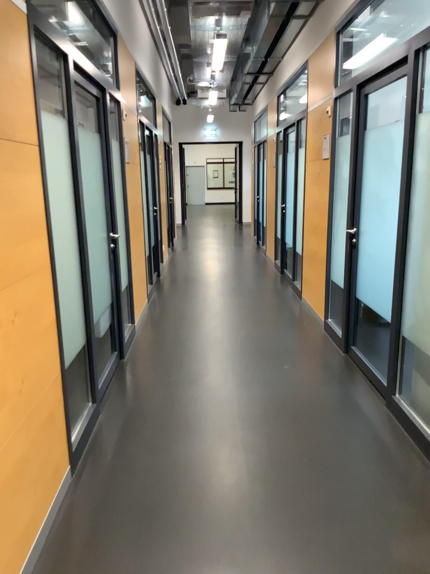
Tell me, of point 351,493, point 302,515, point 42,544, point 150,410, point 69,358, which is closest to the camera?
point 42,544

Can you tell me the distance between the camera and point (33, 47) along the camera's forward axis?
193 centimetres

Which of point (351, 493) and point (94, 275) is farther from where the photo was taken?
point (94, 275)

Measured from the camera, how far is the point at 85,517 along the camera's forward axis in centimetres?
206

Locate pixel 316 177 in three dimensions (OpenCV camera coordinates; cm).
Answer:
(96, -104, 456)

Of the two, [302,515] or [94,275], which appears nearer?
[302,515]

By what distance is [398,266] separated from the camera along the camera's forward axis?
2.63m

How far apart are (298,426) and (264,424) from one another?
7.7 inches

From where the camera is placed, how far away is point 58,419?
219 centimetres

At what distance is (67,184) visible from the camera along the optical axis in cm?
243

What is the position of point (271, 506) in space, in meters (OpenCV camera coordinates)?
(0.25, 0.99, 2.12)

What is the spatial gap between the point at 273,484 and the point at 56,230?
5.19 feet

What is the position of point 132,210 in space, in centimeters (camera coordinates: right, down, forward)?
(-76, -67, 429)

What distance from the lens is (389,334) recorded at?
2807 mm

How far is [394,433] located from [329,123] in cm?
270

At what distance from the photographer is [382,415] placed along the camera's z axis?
289 cm

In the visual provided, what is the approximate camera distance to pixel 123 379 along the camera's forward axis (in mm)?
3506

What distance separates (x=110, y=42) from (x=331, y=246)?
252 centimetres

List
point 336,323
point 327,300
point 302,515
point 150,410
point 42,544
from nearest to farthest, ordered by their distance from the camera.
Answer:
1. point 42,544
2. point 302,515
3. point 150,410
4. point 336,323
5. point 327,300

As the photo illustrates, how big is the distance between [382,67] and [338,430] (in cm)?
220

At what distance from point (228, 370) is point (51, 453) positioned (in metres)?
1.74

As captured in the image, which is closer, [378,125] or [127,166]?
[378,125]

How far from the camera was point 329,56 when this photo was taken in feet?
13.2
